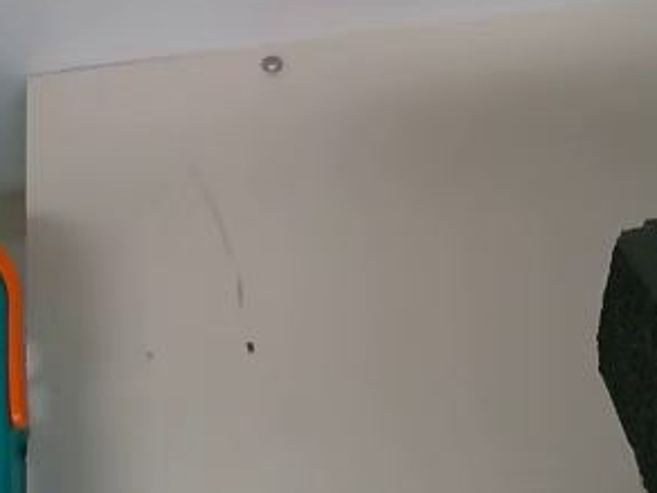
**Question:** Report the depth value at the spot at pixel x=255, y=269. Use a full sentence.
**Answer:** The spot at pixel x=255, y=269 sits 54.1 cm from the camera.

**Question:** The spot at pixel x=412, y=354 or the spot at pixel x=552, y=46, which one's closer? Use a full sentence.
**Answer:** For the spot at pixel x=552, y=46 versus the spot at pixel x=412, y=354, closer to the camera is the spot at pixel x=412, y=354.

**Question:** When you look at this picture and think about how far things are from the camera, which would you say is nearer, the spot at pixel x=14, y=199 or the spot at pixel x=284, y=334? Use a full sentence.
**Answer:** The nearer to the camera, of the spot at pixel x=14, y=199 and the spot at pixel x=284, y=334, is the spot at pixel x=284, y=334.

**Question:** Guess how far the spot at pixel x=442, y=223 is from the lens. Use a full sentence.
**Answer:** Relative to the camera, the spot at pixel x=442, y=223 sits at a depth of 55.4 cm.

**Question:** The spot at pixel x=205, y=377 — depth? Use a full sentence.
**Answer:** Looking through the camera, the spot at pixel x=205, y=377 is about 51.0 cm away.

